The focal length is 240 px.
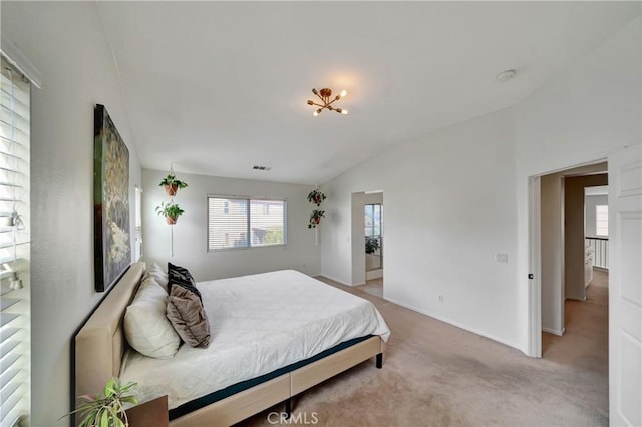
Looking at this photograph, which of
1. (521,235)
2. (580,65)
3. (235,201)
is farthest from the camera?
(235,201)

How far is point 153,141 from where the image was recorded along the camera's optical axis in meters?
3.42

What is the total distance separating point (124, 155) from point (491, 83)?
11.8 feet

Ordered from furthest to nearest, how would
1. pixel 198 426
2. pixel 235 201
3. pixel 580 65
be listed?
pixel 235 201, pixel 580 65, pixel 198 426

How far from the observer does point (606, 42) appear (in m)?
1.80

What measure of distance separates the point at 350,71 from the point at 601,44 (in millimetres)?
1885

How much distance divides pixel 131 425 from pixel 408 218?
12.9ft

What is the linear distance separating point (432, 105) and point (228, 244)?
4.54 m

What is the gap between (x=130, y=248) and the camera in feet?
8.52

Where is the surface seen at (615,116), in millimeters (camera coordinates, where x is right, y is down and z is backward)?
(2104, -692, -1746)

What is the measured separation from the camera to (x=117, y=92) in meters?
2.12

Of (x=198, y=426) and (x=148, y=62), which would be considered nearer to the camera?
(x=198, y=426)

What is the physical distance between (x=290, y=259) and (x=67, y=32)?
5.24m

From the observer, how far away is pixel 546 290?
3.32 m

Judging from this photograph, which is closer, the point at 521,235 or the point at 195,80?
the point at 195,80

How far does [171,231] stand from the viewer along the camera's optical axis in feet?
15.1

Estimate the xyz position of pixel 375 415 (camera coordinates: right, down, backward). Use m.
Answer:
(0.43, 1.59, -1.92)

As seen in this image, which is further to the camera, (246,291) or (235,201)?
(235,201)

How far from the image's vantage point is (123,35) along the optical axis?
1.75 metres

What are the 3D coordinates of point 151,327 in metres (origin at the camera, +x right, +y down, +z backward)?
(-1.10, 0.74, -1.58)

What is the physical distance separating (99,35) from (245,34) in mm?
925

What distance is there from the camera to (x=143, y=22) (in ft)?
5.49

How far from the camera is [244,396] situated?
1.72 m
